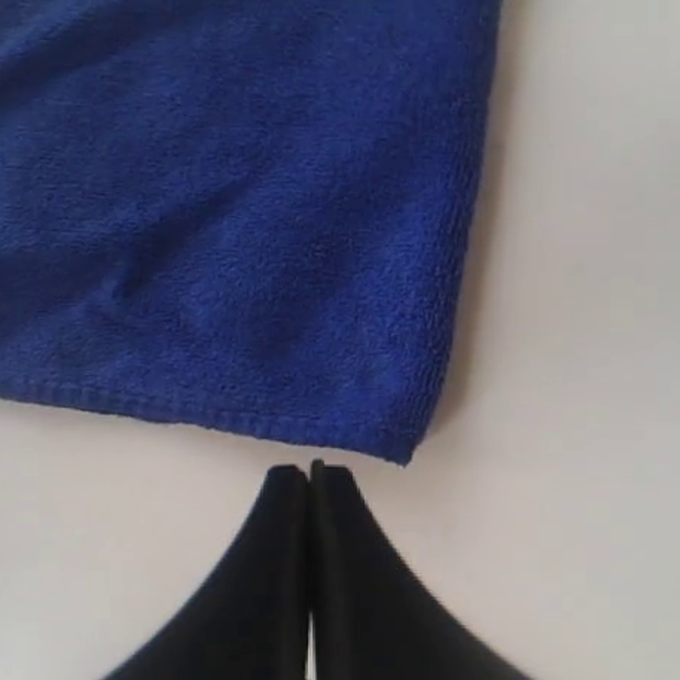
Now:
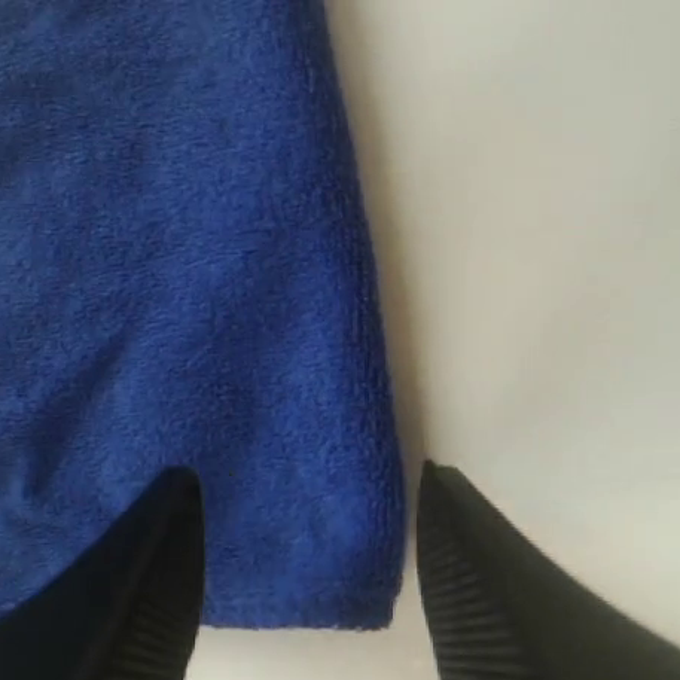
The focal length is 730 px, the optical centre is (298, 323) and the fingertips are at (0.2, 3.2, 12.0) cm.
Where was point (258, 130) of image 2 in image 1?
[423, 41]
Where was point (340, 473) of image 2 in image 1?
[401, 336]
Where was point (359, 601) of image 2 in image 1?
[393, 436]
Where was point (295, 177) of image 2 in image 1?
[443, 87]
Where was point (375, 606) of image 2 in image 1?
[400, 448]
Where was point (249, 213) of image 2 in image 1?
[392, 107]
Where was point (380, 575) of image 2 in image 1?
[414, 420]
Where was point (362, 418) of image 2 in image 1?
[434, 296]
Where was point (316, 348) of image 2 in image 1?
[411, 232]
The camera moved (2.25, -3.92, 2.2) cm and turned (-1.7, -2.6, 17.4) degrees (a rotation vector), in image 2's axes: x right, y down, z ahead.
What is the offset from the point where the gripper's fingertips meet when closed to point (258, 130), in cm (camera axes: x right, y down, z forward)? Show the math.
Match in image 1: (423, 41)
Lens distortion: small
Without the rotation = (423, 41) rotated by (1.7, 2.6, -17.4) degrees = (363, -16)
Shift in y = -16 − 130 = -146 px
Pixels from centre = -16 − 323 = -339 px
Depth = (focal length × move down − pixels from centre × move ahead) / shift = (730 × (-3.92) − (-339) × 2.2) / (-146) = (-2861.6 − (-745.8)) / (-146) = -2115.8 / (-146) = 14.5 cm
Right of the camera = (x − centre x) × depth / focal length = (258 − 298) × 14.5 / 730 = -0.8 cm
Down from the camera = (y − centre y) × depth / focal length = (130 − 323) × 14.5 / 730 = -3.8 cm
From the fingertips = (right, down, depth) − fingertips = (-0.8, -3.8, 14.5) − (0.2, 3.2, 12.0) = (-1.0, -7.0, 2.5) cm
Between the fingers? no
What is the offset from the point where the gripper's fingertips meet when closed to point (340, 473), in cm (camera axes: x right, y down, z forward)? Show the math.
Match in image 1: (401, 336)
Lens distortion: small
Without the rotation = (401, 336) rotated by (1.7, 2.6, -17.4) degrees = (430, 278)
Shift in y = 278 − 473 = -195 px
Pixels from centre = 278 − 323 = -45 px
Depth = (focal length × move down − pixels from centre × move ahead) / shift = (730 × (-3.92) − (-45) × 2.2) / (-195) = (-2861.6 − (-99)) / (-195) = -2762.6 / (-195) = 14.2 cm
Right of the camera = (x − centre x) × depth / focal length = (340 − 298) × 14.2 / 730 = 0.8 cm
Down from the camera = (y − centre y) × depth / focal length = (473 − 323) × 14.2 / 730 = 2.9 cm
From the fingertips = (right, down, depth) − fingertips = (0.8, 2.9, 14.2) − (0.2, 3.2, 12.0) = (0.6, -0.3, 2.2) cm
Between the fingers? no
